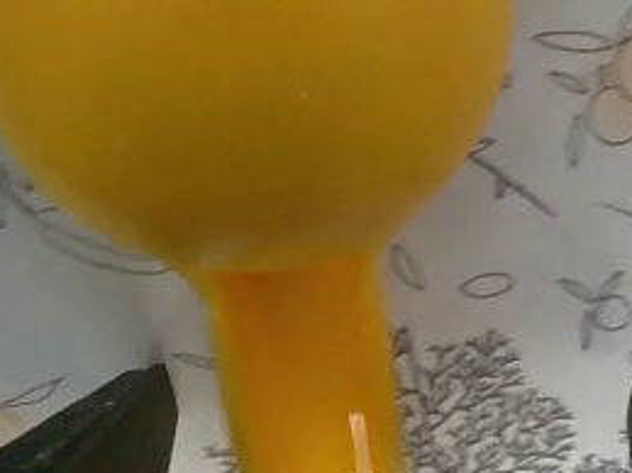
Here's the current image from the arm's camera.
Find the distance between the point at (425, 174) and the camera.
106 mm
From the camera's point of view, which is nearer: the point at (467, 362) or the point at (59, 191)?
The point at (59, 191)
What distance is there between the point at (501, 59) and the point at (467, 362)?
58 mm
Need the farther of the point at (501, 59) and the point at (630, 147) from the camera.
The point at (630, 147)
